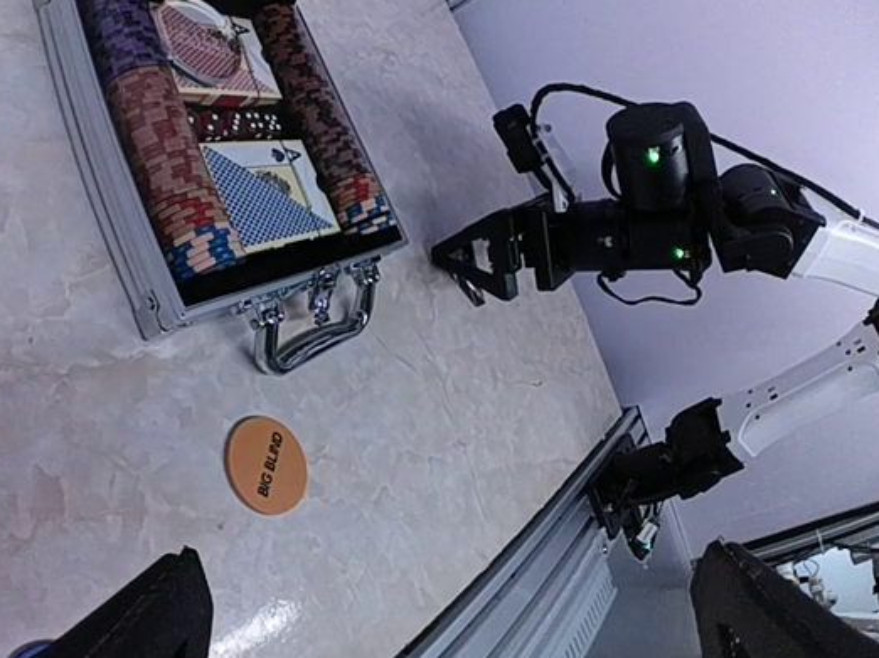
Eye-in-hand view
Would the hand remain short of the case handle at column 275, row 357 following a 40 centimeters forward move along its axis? No.
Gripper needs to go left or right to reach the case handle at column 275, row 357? Left.
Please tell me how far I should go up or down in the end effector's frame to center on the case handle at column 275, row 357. 7 centimeters down.
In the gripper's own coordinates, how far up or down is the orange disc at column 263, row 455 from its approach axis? 10 centimeters down.
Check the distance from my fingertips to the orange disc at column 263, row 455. Around 20 centimeters.
